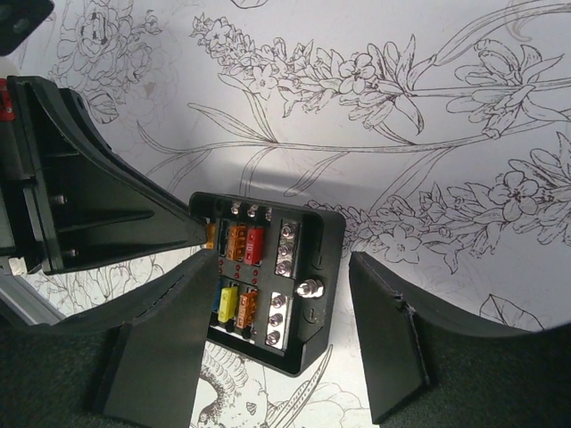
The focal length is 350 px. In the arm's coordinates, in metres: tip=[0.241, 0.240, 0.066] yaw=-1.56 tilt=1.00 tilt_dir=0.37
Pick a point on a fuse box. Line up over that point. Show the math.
Fuse box: at (278, 250)
Spot straight below the gripper: (308, 253)
Error right in the image ~ -0.016 m
Error up in the image ~ 0.001 m
Image right, in the arm's axes = (cos(yaw), sin(yaw)) = (cos(-1.56), sin(-1.56)) = (0.011, -1.000)
Image up, in the arm's axes = (-sin(yaw), cos(yaw)) = (1.000, 0.011)
Move = error right * image right + error up * image up = -0.016 * (0.011, -1.000) + 0.001 * (1.000, 0.011) = (0.001, 0.016) m
New position = tip + move = (0.241, 0.240) + (0.001, 0.016) = (0.242, 0.256) m
Length of the move = sqrt(0.001**2 + 0.016**2) = 0.016 m
Lined up before the move (within 0.02 m)? 0.016 < 0.02, so yes
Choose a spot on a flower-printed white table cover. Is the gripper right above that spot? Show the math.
Flower-printed white table cover: at (407, 116)
Spot straight below the gripper: (308, 253)
Error right in the image ~ 0.045 m
Error up in the image ~ 0.070 m
Image right, in the arm's axes = (cos(yaw), sin(yaw)) = (cos(-1.56), sin(-1.56)) = (0.011, -1.000)
Image up, in the arm's axes = (-sin(yaw), cos(yaw)) = (1.000, 0.011)
Move = error right * image right + error up * image up = 0.045 * (0.011, -1.000) + 0.070 * (1.000, 0.011) = (0.070, -0.044) m
New position = tip + move = (0.241, 0.240) + (0.070, -0.044) = (0.311, 0.196) m
Length of the move = sqrt(0.070**2 + (-0.044)**2) = 0.083 m
Lined up (within 0.02 m)? 0.083 >= 0.02, so no
